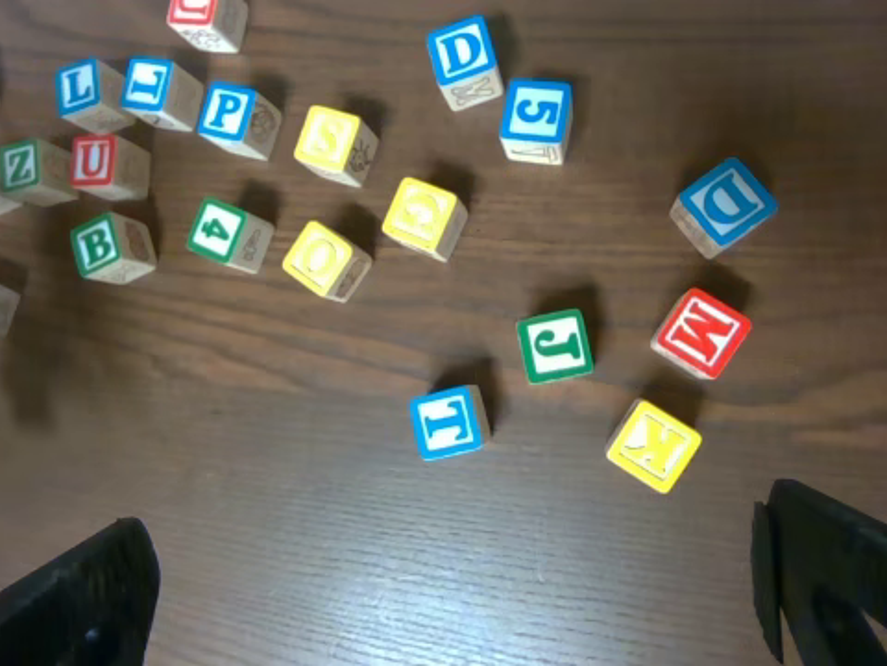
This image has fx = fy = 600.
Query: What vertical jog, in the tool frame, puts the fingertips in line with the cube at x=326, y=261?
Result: Down by 2.4 centimeters
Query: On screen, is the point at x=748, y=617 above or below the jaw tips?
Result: Below
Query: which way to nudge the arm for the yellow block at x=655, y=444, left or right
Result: Right
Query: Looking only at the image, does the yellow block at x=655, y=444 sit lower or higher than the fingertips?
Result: Higher
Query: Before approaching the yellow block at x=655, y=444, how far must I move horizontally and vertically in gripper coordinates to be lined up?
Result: Right by 9.4 centimeters, down by 8.2 centimeters
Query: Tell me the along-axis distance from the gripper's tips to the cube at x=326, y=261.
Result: 21.9 centimeters
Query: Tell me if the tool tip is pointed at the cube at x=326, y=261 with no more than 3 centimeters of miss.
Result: No
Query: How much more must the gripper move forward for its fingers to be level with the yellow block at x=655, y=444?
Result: 14.5 centimeters
